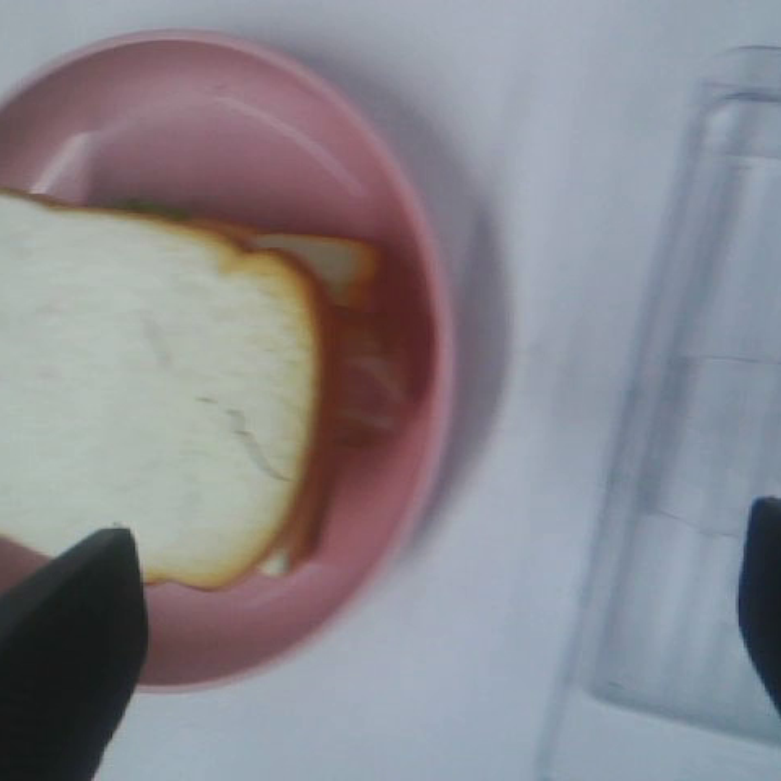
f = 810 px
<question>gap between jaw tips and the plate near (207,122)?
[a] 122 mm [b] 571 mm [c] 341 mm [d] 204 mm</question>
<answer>[d] 204 mm</answer>
